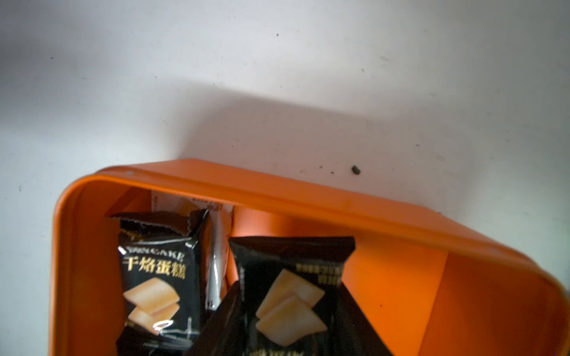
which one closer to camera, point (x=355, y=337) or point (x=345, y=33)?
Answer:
point (x=355, y=337)
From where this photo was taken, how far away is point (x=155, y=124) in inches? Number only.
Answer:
4.8
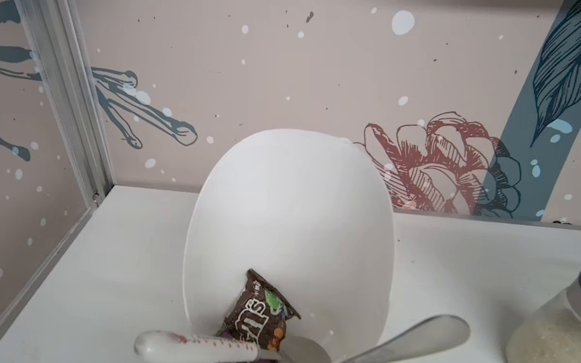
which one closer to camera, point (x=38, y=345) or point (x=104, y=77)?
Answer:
point (x=38, y=345)
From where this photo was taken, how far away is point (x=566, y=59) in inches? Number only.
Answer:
17.0
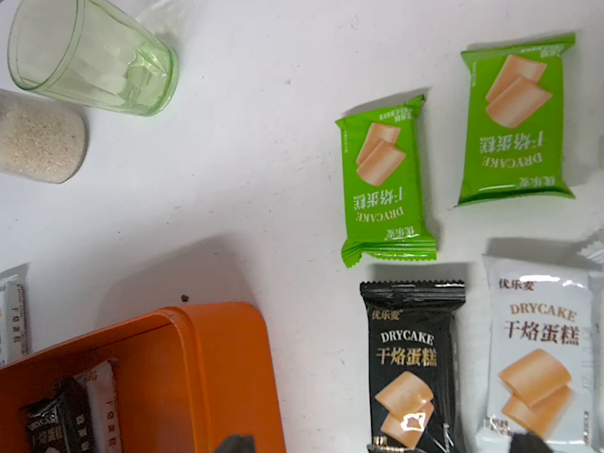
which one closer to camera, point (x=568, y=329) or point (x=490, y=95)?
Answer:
point (x=568, y=329)
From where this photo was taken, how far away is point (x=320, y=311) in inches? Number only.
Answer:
9.8
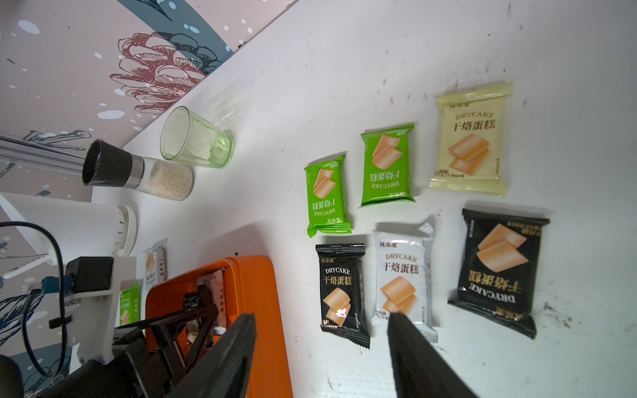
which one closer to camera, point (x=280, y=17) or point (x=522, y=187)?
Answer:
point (x=522, y=187)
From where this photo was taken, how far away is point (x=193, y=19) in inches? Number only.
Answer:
15.2
